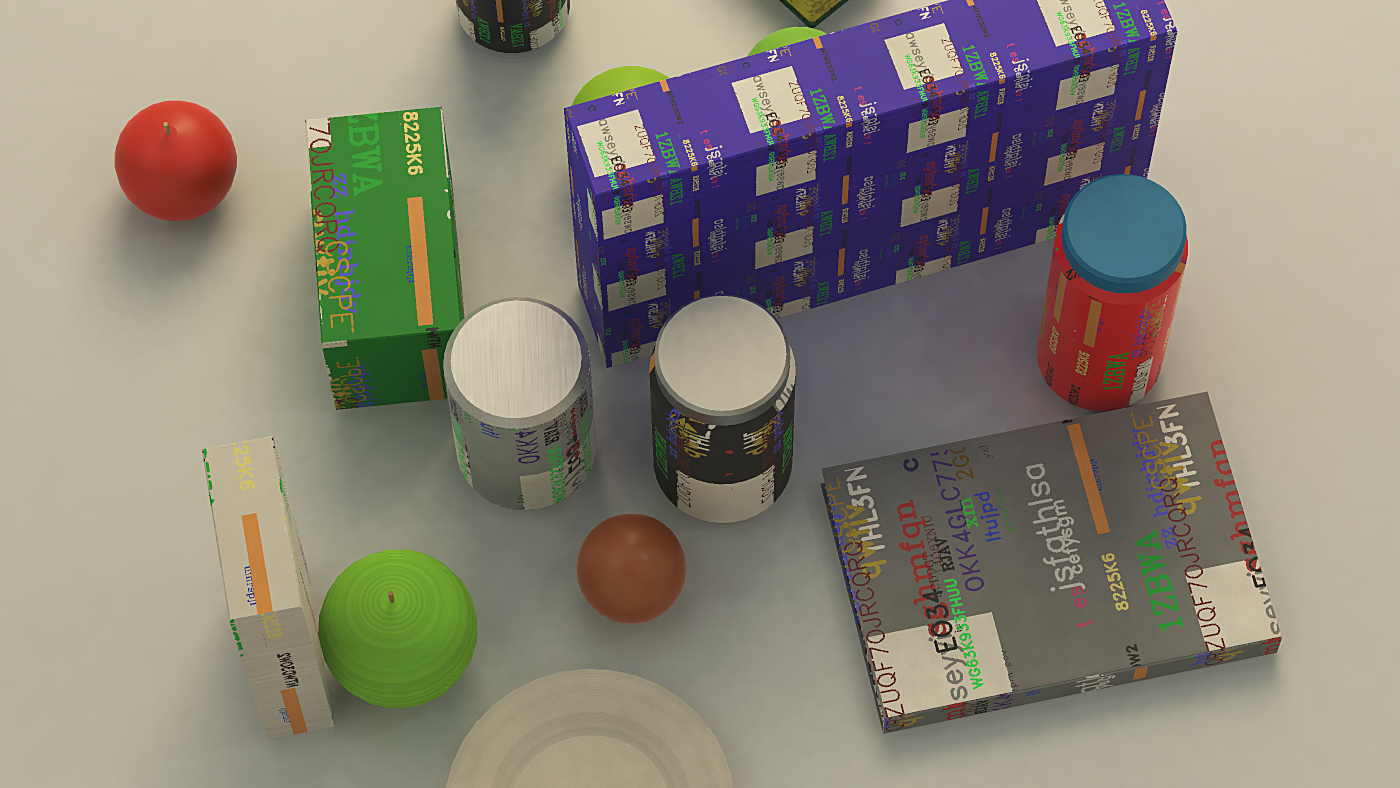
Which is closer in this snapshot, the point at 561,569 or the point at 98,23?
the point at 561,569

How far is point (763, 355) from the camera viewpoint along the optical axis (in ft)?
6.159

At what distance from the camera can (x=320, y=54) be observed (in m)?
2.108

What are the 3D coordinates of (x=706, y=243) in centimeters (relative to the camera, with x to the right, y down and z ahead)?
(0.3, -7.7, 193.0)

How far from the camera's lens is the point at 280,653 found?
6.020ft

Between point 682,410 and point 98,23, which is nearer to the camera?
point 682,410

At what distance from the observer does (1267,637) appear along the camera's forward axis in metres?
1.932

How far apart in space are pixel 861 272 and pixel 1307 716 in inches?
13.07

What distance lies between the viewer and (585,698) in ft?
6.333

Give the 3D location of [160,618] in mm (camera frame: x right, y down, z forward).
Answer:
(-280, 117, 1964)

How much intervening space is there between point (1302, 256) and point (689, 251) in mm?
352

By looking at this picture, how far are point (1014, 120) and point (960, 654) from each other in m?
0.274

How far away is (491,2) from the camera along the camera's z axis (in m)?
2.054

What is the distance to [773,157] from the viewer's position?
187.1 cm

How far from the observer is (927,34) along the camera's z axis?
1.886 meters

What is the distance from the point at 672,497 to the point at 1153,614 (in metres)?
0.257
